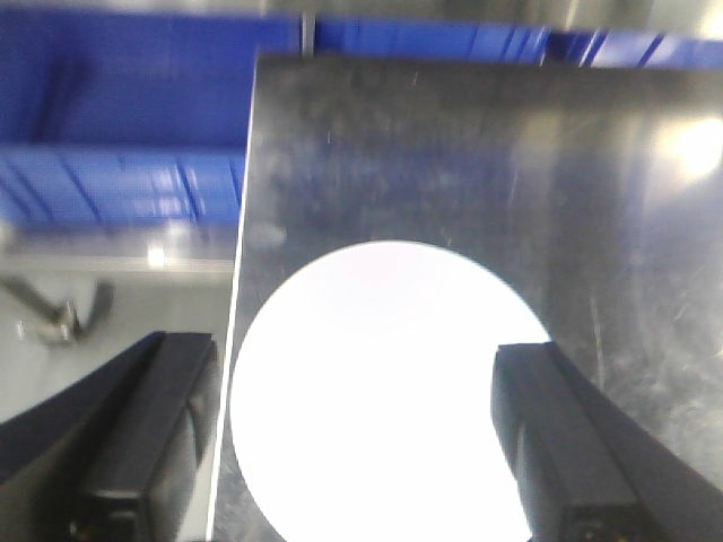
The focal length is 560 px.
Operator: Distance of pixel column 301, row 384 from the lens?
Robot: Roughly 32.3 centimeters from the viewpoint.
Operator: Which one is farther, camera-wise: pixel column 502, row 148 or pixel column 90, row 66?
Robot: Pixel column 90, row 66.
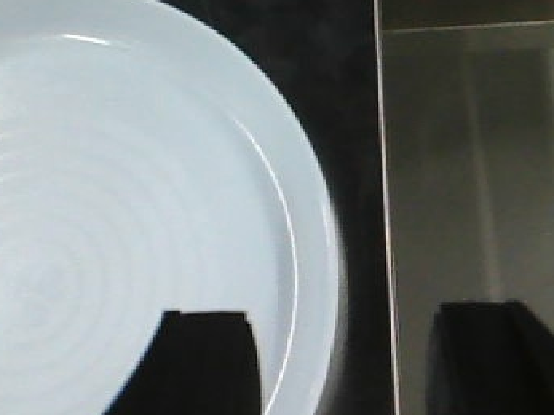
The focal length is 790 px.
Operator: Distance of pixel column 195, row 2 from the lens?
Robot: Roughly 26.6 centimeters from the viewpoint.
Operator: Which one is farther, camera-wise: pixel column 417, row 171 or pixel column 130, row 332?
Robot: Pixel column 417, row 171.
